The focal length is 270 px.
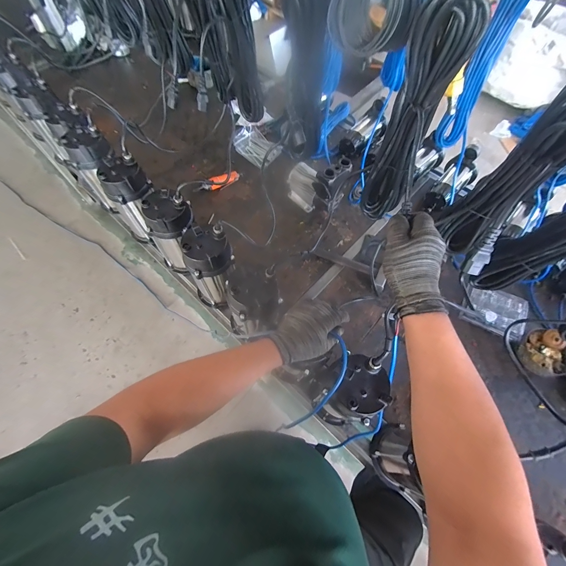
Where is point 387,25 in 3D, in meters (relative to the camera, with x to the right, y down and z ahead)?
(0.147, -0.361, 0.373)

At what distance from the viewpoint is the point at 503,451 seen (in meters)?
0.268

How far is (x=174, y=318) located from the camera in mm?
1575

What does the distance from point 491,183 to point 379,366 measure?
35.7cm

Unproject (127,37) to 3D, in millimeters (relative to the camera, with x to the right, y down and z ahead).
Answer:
(-529, -835, 907)

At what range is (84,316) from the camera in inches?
61.86

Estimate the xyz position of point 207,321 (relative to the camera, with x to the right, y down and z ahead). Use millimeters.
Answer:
(-434, 219, 1530)

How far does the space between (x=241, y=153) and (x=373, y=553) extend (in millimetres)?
1298

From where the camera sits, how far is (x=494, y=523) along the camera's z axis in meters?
0.239

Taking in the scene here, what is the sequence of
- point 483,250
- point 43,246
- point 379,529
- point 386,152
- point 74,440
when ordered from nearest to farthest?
point 74,440, point 483,250, point 386,152, point 379,529, point 43,246

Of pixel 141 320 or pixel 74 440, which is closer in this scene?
pixel 74 440

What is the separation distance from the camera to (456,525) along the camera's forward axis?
0.850 feet

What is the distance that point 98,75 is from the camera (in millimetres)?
1295

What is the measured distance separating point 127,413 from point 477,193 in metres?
0.630

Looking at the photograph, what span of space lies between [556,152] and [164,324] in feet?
5.450

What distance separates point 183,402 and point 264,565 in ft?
0.749

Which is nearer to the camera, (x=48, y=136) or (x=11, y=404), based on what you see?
(x=48, y=136)

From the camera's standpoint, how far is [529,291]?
90.9 cm

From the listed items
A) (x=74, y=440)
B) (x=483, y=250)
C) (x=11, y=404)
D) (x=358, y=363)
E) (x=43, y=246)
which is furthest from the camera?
(x=43, y=246)

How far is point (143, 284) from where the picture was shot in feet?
5.536

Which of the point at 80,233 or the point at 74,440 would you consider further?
the point at 80,233

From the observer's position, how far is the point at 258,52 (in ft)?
4.992

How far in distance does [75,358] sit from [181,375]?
57.37 inches
